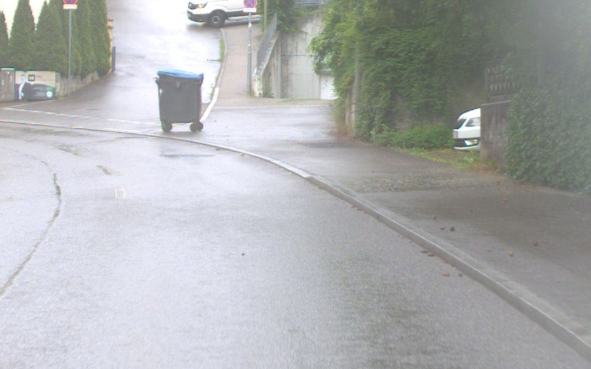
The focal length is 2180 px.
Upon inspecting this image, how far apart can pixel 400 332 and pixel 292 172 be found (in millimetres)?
21027

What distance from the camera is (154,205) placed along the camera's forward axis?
1026 inches

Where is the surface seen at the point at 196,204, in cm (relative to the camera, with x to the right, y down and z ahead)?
(-118, 24, 2618)

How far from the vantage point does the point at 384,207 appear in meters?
24.9

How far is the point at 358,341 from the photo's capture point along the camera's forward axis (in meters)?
12.9

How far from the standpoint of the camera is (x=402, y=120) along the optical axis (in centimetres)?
4262

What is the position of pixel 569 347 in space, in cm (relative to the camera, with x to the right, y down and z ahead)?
(161, 96, 1282)

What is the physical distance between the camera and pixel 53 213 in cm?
2451

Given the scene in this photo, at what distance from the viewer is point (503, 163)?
108 feet

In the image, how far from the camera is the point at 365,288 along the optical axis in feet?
54.0

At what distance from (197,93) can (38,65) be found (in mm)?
16980

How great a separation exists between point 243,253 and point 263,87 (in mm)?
48029

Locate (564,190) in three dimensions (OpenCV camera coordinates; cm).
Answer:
(337, 8, 2720)

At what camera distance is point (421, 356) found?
1241 cm

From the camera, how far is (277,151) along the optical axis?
39941 mm
